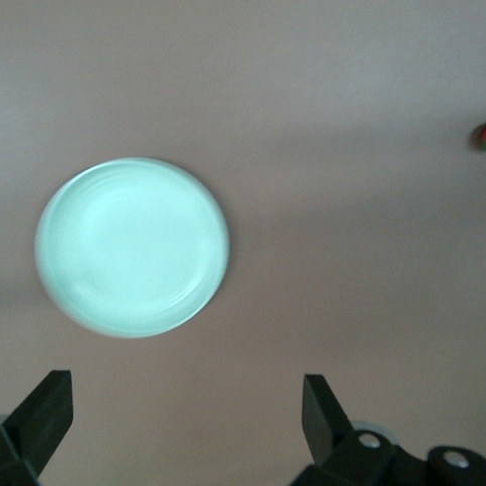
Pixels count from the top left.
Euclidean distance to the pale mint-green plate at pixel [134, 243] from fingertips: 30 cm.
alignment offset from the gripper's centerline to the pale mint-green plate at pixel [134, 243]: Left 8 cm, then up 4 cm.
